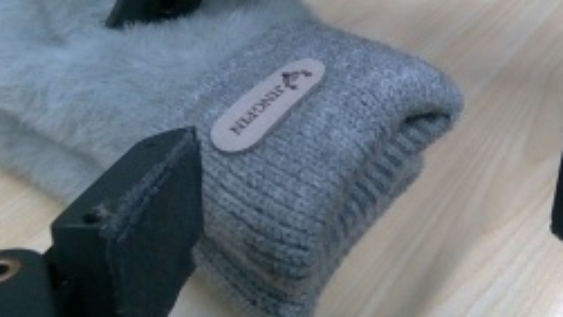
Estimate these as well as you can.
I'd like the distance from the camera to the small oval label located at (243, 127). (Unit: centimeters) 12.3 cm.
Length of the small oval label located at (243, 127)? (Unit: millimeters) 34 mm.
